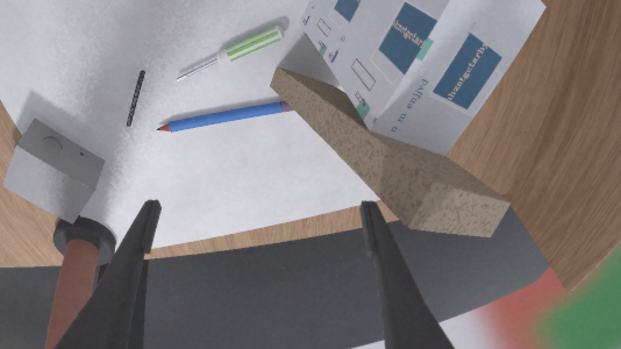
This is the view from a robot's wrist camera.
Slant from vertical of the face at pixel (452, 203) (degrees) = 74
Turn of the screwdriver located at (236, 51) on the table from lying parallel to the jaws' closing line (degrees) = 21
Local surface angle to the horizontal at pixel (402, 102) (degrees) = 0
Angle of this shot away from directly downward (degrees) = 45
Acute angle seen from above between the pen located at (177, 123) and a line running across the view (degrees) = 2
